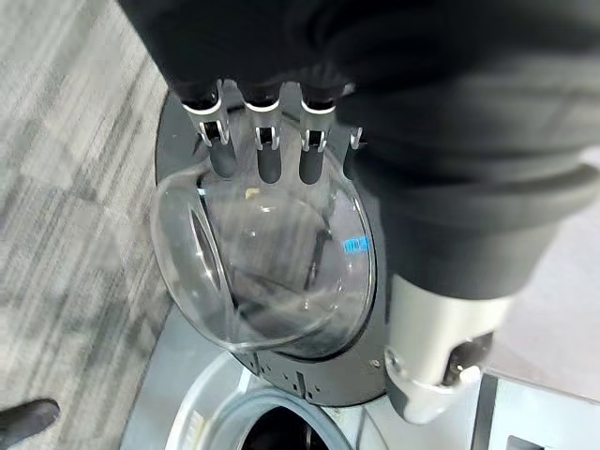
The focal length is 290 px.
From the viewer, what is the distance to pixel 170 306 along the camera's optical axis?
27.54 inches

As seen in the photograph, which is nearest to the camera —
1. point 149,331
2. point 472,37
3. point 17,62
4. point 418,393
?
point 472,37

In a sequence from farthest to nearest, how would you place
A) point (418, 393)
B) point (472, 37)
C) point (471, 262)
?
1. point (418, 393)
2. point (471, 262)
3. point (472, 37)

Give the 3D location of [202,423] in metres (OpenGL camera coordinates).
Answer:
(-0.192, -0.333, -0.542)

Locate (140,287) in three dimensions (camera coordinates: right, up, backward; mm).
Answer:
(-363, -98, -642)

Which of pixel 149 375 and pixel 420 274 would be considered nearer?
pixel 420 274

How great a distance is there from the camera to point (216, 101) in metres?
0.125

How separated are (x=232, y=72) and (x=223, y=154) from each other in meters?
0.103

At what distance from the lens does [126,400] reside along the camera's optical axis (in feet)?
2.079

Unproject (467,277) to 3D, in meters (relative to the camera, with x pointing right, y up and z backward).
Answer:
(0.038, -0.008, -0.070)

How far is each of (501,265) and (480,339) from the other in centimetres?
2.9

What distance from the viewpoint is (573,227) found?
729 millimetres

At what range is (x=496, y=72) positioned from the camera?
45 millimetres

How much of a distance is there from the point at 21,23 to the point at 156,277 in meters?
0.495

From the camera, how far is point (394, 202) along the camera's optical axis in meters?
0.069

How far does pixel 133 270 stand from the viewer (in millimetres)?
629

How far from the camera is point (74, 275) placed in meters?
0.550

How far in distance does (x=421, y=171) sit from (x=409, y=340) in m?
0.056

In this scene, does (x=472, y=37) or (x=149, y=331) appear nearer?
(x=472, y=37)

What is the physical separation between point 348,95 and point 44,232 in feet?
2.116

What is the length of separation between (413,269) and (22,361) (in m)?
0.700

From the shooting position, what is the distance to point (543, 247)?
0.218 ft
